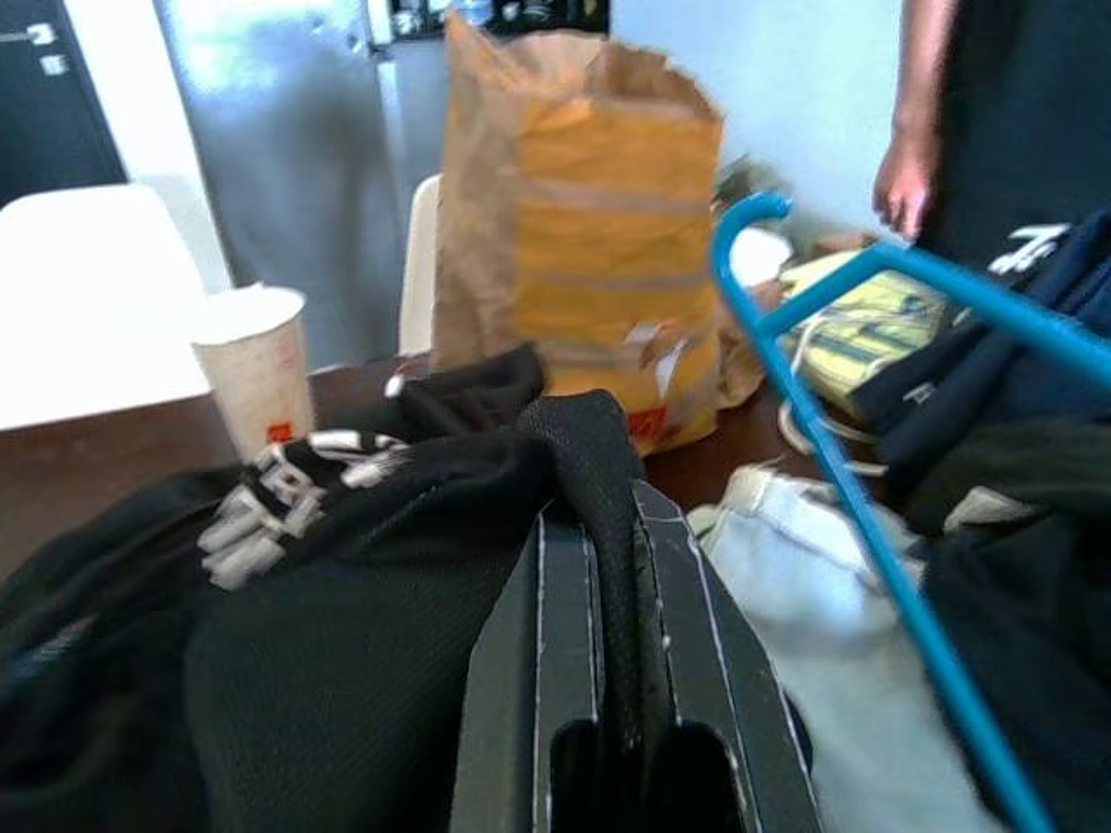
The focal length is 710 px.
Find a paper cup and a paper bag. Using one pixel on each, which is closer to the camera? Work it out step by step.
Paper cup: at (249, 334), depth ≈ 46.2 cm
Paper bag: at (580, 155), depth ≈ 34.1 cm
Compare the depths: 34.1 < 46.2
Closer: paper bag
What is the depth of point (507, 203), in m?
0.359
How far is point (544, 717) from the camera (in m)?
0.063
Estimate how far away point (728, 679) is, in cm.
6.7
